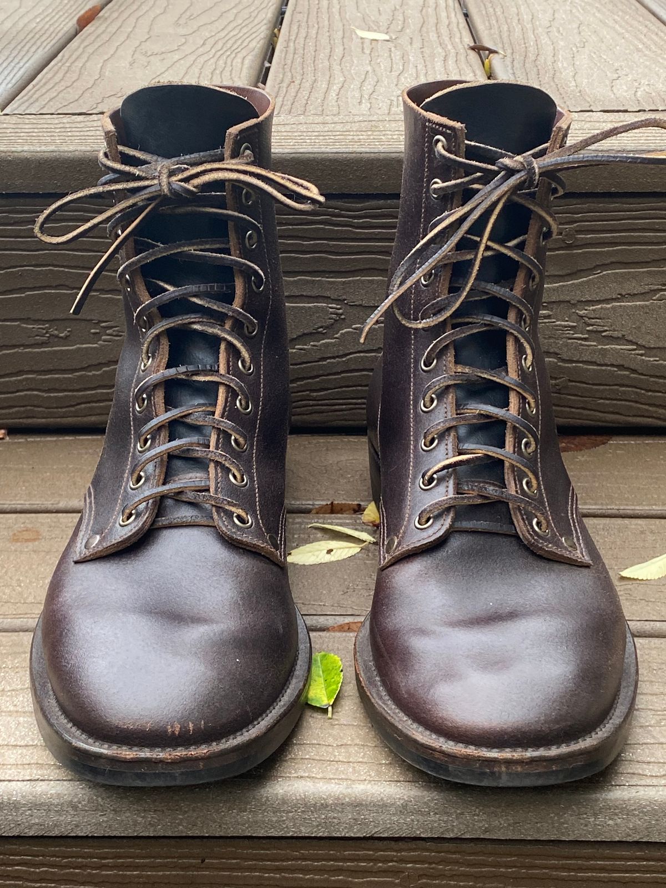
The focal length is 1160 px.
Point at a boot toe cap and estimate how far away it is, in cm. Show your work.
Position in the image: (500, 647)
Opposite edges: (371, 630), (621, 664)
Span in pixels = √((621 − 371)² + (664 − 630)²) = 252 px
True span ≈ 10.2 cm
Distance from the camera = focal length × true span / span in pixels = 1160 × 10.2 / 252 = 47.0 cm
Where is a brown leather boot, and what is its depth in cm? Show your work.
Position in the image: (180, 463)
Opposite edges: (164, 782), (207, 90)
Span in pixels = √((207 − 164)² + (782 − 90)²) = 693 px
True span ≈ 29.9 cm
Distance from the camera = focal length × true span / span in pixels = 1160 × 29.9 / 693 = 50.0 cm
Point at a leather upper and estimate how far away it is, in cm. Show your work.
Position in the image: (482, 561)
Opposite edges: (449, 87), (503, 748)
Span in pixels = √((503 − 449)² + (748 − 87)²) = 663 px
True span ≈ 28.2 cm
Distance from the camera = focal length × true span / span in pixels = 1160 × 28.2 / 663 = 49.3 cm
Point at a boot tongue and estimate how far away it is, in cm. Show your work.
Position in the image: (488, 347)
Opposite edges: (478, 528), (499, 84)
Span in pixels = √((499 − 478)² + (528 − 84)²) = 444 px
True span ≈ 19.2 cm
Distance from the camera = focal length × true span / span in pixels = 1160 × 19.2 / 444 = 50.2 cm
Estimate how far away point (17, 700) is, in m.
0.505
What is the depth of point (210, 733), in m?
0.445
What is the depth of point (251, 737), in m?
0.454
